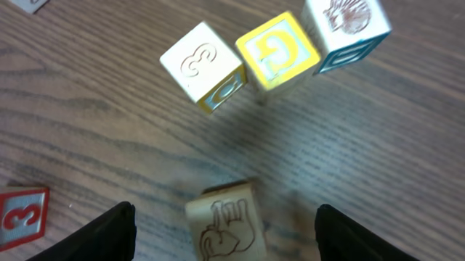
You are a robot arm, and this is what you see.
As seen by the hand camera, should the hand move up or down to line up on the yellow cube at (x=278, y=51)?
Up

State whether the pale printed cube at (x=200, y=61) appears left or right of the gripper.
Left

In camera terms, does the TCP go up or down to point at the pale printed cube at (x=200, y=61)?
Up

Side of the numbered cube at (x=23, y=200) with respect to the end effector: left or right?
Left

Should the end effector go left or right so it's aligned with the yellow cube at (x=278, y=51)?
Right

